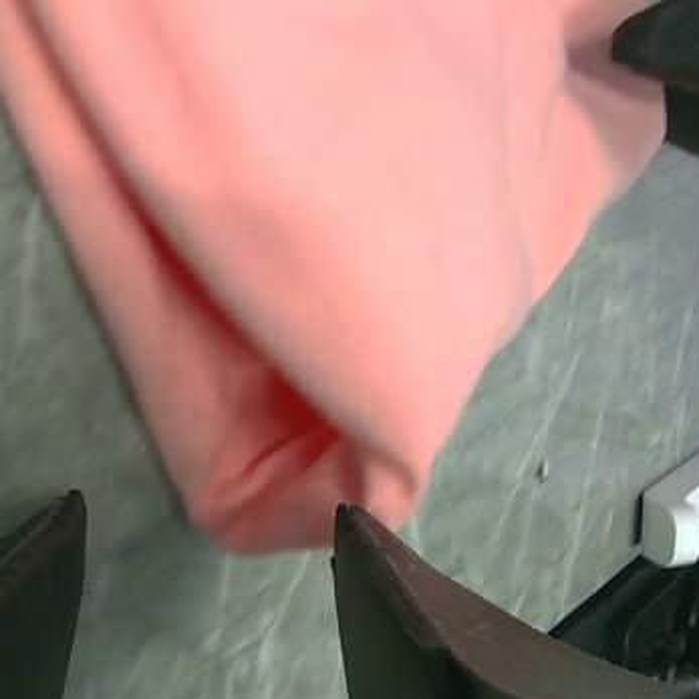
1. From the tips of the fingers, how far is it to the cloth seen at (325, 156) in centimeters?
6.9
